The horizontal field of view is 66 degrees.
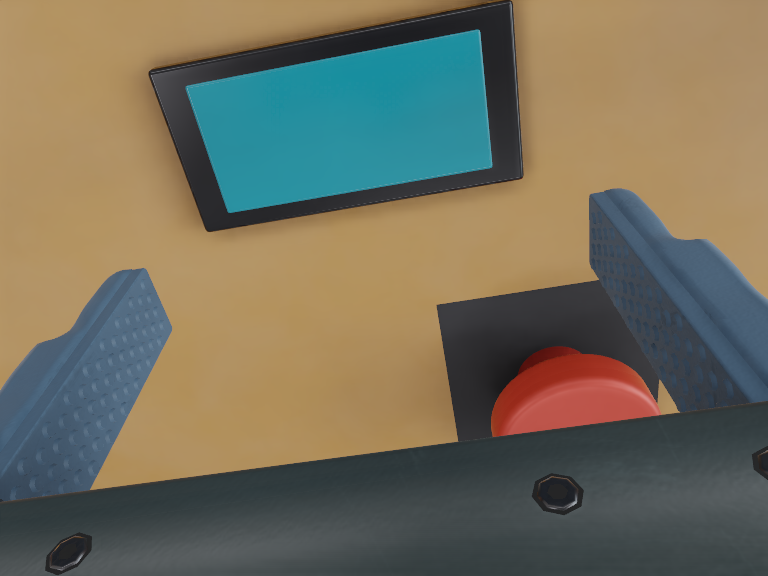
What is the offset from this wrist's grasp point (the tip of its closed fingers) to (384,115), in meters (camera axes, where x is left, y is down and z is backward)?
(-0.004, -0.062, -0.083)

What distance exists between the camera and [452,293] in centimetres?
28.8

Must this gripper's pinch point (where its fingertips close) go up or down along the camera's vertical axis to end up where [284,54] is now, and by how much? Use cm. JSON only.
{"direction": "up", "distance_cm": 8.2}

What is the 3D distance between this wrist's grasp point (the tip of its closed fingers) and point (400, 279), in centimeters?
13.2

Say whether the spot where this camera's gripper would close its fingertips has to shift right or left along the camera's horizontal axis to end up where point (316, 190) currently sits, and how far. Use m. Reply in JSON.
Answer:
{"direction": "left", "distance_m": 0.024}

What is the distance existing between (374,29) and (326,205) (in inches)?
2.87

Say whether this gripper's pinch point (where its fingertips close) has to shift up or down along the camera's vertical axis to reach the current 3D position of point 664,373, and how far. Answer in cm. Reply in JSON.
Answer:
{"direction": "down", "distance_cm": 2.2}

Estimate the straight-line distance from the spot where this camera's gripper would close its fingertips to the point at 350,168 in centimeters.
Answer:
10.4

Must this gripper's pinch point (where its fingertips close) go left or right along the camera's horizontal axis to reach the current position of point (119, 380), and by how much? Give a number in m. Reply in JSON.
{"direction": "left", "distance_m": 0.054}

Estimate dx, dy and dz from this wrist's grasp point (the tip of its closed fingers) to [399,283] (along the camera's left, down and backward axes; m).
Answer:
(-0.012, 0.004, -0.133)

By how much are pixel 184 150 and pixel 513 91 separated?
134mm

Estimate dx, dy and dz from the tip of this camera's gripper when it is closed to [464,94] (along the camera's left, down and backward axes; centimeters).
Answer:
(-3.5, -6.9, -7.9)

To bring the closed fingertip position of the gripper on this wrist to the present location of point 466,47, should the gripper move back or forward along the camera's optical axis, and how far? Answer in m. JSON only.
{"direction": "forward", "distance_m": 0.070}

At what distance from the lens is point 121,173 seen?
25.7 centimetres

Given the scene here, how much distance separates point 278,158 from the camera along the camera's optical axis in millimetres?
245

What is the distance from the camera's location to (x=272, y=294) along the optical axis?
0.29 metres

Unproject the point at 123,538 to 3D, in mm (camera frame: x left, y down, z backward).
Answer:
(27, 26, -63)

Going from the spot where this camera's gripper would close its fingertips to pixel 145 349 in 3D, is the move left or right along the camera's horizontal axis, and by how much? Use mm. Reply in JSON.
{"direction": "left", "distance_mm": 53}

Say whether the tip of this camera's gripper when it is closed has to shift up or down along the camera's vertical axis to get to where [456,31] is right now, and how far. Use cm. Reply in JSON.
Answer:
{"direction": "up", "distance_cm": 8.9}

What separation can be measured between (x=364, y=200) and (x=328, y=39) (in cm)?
6.5
